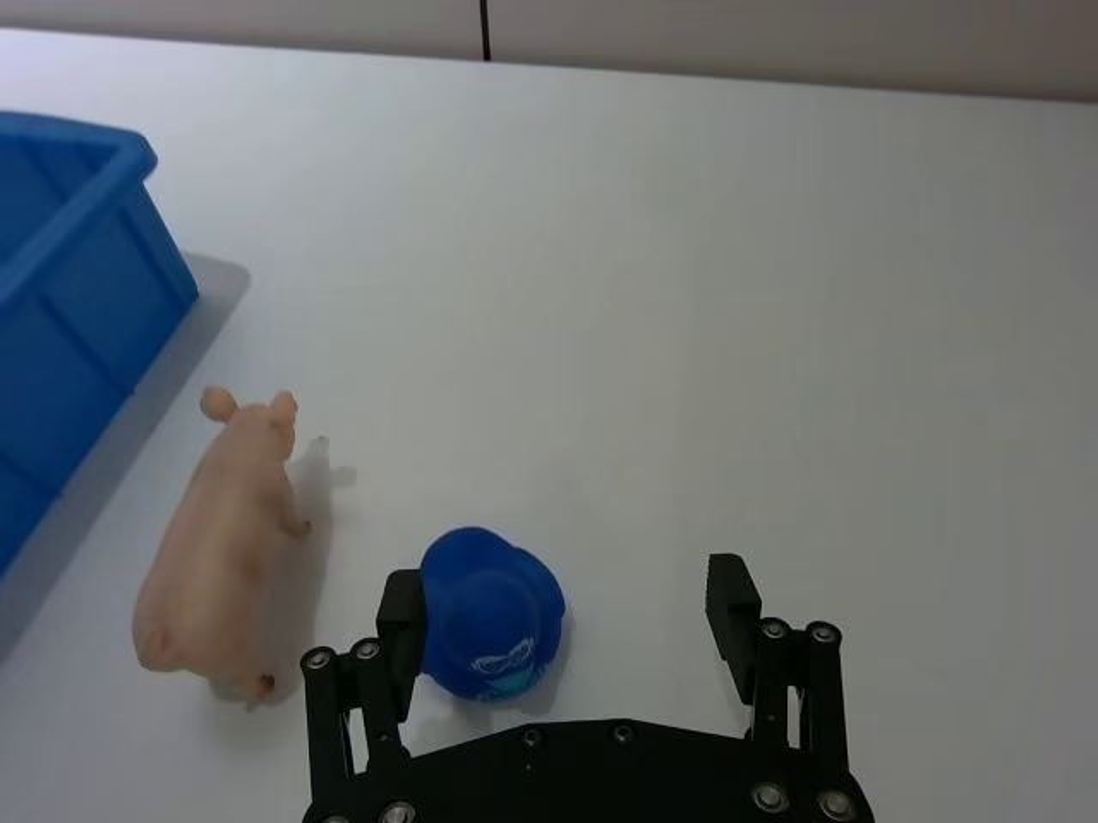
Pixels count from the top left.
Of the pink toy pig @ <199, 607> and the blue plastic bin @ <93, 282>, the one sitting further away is the blue plastic bin.
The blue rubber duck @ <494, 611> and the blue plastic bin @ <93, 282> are 18.5 cm apart.
